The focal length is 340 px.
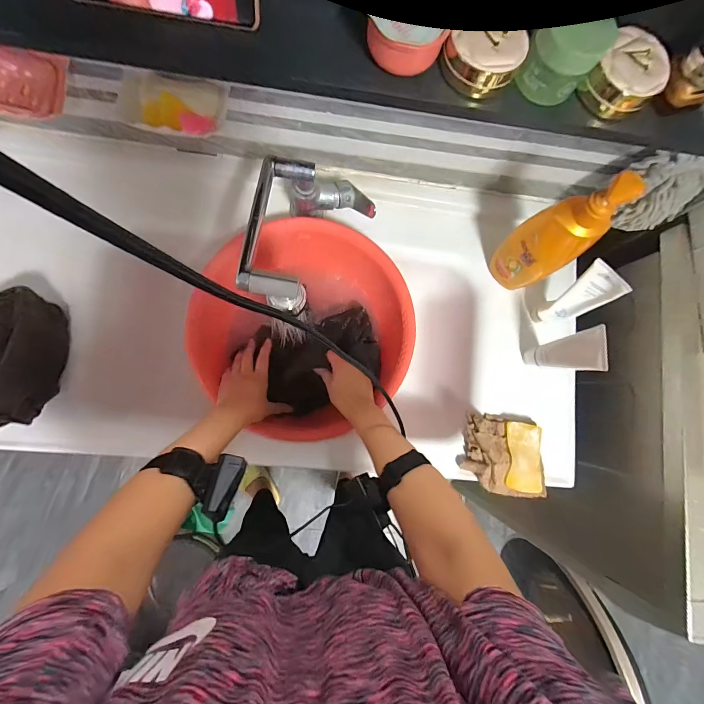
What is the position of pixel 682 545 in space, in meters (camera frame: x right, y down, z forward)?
(0.451, 0.264, 0.470)

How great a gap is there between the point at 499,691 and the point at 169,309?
0.707m

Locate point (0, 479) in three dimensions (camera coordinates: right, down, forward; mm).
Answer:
(-835, 302, 817)

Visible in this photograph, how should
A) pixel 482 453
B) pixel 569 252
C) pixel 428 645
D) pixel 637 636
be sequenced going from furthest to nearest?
pixel 637 636, pixel 482 453, pixel 569 252, pixel 428 645

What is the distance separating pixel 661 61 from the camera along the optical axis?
1.028ft

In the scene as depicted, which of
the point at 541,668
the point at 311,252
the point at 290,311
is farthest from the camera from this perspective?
the point at 311,252

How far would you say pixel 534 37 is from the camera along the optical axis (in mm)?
305

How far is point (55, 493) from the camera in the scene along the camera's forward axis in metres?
0.974

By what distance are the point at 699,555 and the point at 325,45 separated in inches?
30.52

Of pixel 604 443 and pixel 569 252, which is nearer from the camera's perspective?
pixel 569 252

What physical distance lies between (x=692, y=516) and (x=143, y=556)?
67.1cm

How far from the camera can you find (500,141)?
0.494 metres

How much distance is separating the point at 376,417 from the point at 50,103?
582mm

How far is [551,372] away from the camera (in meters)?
0.601

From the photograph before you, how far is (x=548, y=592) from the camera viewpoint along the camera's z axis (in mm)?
937

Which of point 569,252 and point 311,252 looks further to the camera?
point 311,252

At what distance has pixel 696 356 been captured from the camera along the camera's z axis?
485 mm

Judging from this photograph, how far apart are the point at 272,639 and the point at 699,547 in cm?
56.1

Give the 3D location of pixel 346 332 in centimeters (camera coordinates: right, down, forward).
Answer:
(-1.0, -3.7, 63.9)

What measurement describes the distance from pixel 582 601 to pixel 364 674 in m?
0.716

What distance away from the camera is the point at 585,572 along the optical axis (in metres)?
0.779

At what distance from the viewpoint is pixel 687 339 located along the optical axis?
49.1 centimetres

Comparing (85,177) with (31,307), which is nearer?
(31,307)
